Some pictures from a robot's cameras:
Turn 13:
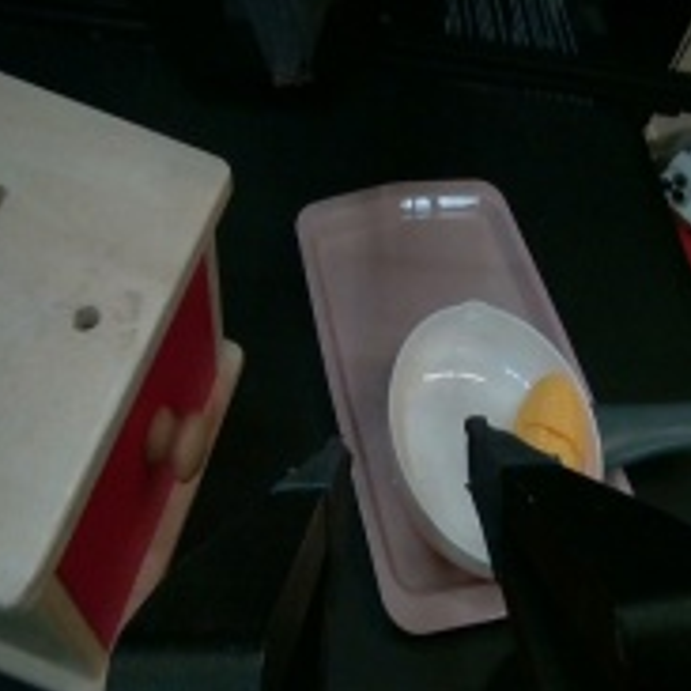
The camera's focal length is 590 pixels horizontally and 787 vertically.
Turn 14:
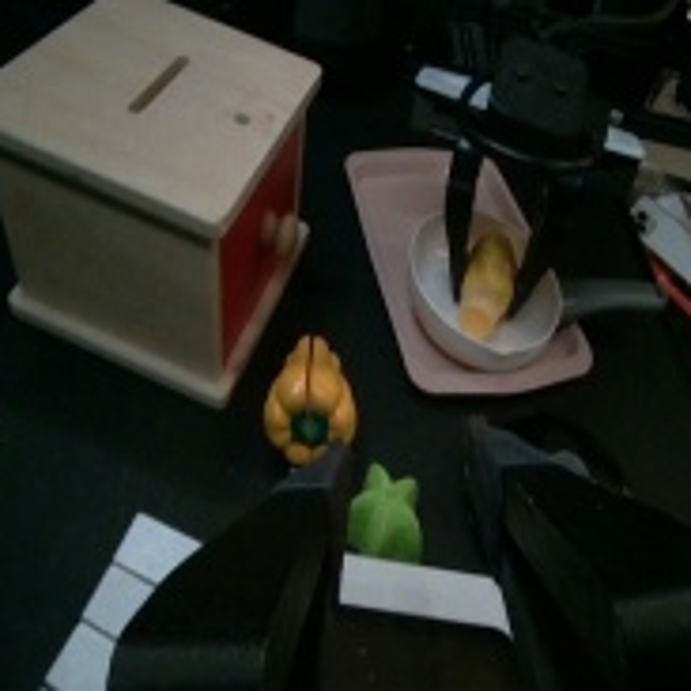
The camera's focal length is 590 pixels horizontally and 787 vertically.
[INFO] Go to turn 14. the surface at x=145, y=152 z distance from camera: 294 millimetres.
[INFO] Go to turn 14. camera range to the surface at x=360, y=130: 543 millimetres.
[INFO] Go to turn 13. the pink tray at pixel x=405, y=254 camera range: 372 millimetres.
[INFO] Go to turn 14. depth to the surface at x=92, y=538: 302 millimetres.
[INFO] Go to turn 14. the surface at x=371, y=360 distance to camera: 392 millimetres.
